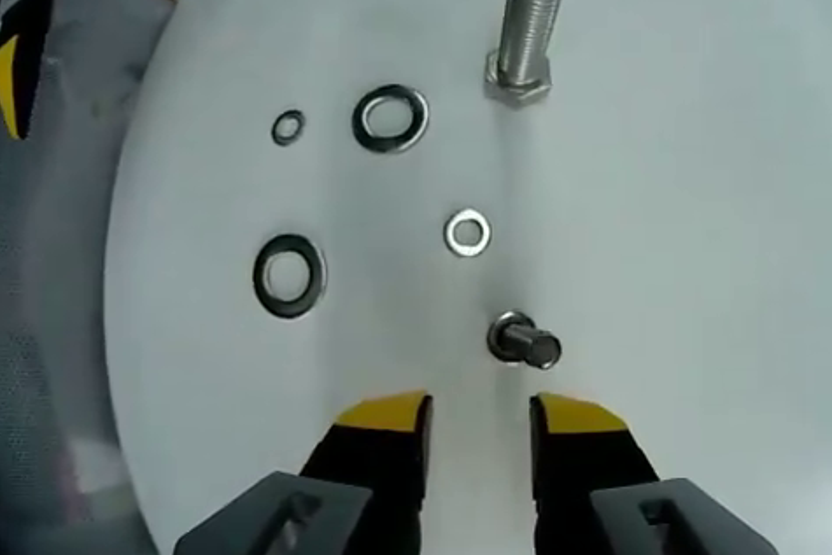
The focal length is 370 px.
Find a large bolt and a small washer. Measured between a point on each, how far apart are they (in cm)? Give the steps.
Large bolt: at (519, 63), depth ≈ 13.9 cm
Small washer: at (470, 216), depth ≈ 15.1 cm
Gap in the image plane ≈ 6.5 cm
Depth gap = 15.1 - 13.9 = 1.2 cm
Total distance = √(gap in the image plane² + depth gap²) = √(6.5² + 1.2²) = 6.6 cm
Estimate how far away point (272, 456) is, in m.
0.13
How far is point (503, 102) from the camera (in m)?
0.16
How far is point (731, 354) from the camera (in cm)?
13.8
